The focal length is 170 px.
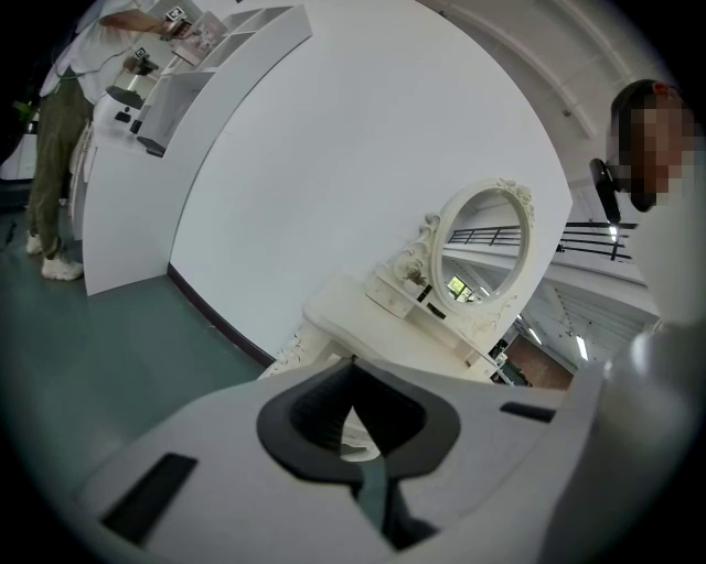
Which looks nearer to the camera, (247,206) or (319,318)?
(319,318)

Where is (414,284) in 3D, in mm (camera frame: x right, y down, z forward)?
(229, 26, 590)

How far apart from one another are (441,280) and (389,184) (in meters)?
0.457

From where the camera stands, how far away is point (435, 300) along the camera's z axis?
68.2cm

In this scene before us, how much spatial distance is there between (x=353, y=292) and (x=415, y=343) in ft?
0.844

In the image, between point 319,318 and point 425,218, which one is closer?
point 319,318

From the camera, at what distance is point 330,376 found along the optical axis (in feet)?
0.277

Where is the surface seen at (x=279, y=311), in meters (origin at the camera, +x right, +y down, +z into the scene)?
(-0.358, 0.167, 0.777)

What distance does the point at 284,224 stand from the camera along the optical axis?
686mm

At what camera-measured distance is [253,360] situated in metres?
0.852

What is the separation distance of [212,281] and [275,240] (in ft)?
1.582

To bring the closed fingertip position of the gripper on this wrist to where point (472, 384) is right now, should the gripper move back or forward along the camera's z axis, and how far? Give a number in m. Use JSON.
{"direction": "back", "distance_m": 0.048}

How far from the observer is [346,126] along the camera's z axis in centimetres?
57.3

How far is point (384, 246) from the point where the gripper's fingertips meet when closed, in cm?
61.4

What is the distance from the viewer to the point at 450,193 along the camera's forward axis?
1.990ft

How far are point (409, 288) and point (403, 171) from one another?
481mm

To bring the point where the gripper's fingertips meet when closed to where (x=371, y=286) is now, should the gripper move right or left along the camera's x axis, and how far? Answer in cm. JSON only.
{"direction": "right", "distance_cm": 6.0}

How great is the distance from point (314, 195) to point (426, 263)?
0.546 metres

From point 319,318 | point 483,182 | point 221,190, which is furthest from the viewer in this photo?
point 221,190

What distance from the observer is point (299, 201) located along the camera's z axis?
66.1cm

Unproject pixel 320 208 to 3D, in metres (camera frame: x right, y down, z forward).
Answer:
(-0.132, -0.291, 0.663)

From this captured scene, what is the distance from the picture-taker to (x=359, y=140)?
587 millimetres

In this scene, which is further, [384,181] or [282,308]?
[282,308]

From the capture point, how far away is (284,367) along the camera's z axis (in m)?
0.331

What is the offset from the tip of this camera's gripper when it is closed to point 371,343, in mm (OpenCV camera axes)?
(30, 77, 206)

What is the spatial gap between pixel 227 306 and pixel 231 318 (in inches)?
2.93

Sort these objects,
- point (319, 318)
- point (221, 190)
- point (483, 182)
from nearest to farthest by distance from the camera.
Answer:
point (319, 318) → point (483, 182) → point (221, 190)
